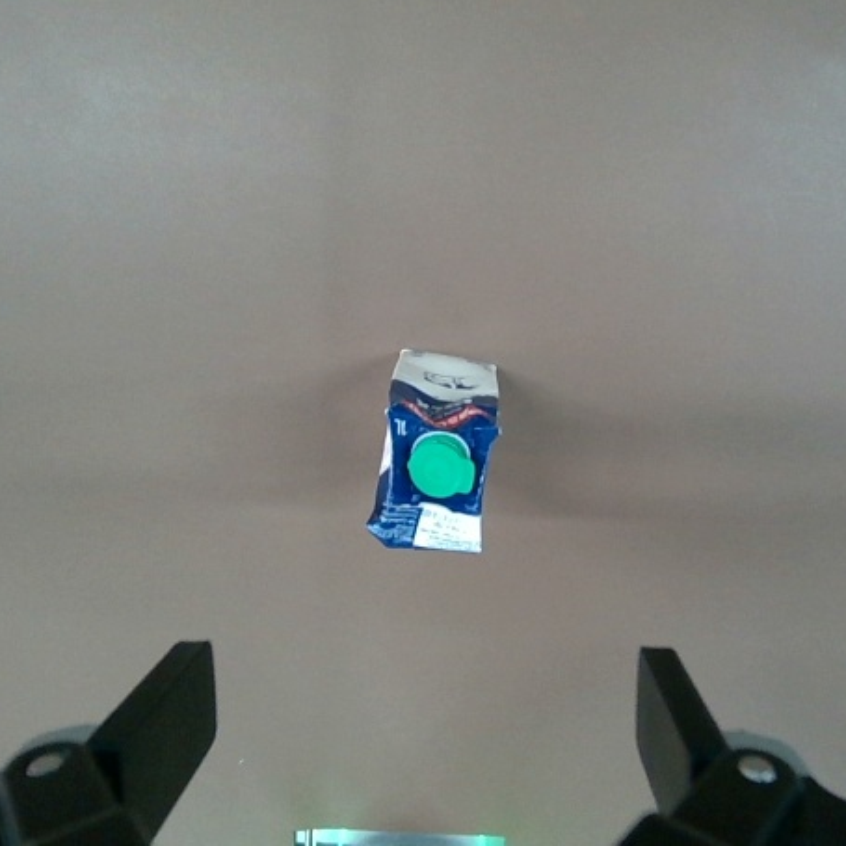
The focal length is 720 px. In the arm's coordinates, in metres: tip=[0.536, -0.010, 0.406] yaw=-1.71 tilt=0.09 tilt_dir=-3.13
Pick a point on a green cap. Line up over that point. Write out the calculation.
Green cap: pixel (441, 460)
Spot straight below the gripper: (449, 428)
Error right in the image ≈ -0.004 m
Error up in the image ≈ -0.014 m
Image right, in the arm's axes = (cos(yaw), sin(yaw)) = (cos(-1.71), sin(-1.71)) = (-0.139, -0.990)
Image up, in the arm's axes = (-sin(yaw), cos(yaw)) = (0.990, -0.139)
Move = error right · image right + error up · image up = -0.004 · (-0.139, -0.990) + (-0.014) · (0.990, -0.139) = (-0.013, 0.006) m
New position = tip + move = (0.536, -0.010) + (-0.013, 0.006) = (0.523, -0.004) m
Length of the move = √((-0.013)² + 0.006²) = 0.014 m
Lined up before moving (within 0.02 m)? 0.014 < 0.02, so yes
